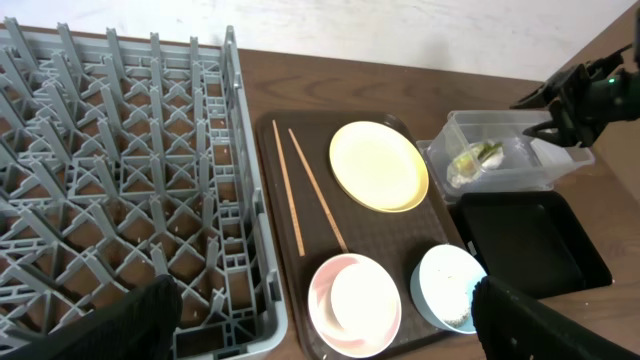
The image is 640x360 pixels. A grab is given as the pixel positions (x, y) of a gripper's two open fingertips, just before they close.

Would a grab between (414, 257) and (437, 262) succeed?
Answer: No

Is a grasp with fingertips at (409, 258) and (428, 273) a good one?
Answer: Yes

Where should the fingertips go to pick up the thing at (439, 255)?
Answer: [[419, 248], [433, 272]]

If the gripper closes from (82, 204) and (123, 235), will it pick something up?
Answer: Yes

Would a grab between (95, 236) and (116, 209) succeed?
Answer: Yes

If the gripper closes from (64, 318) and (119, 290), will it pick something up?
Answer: No

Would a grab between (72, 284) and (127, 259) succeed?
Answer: Yes

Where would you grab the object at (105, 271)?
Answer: [[81, 281], [120, 264]]

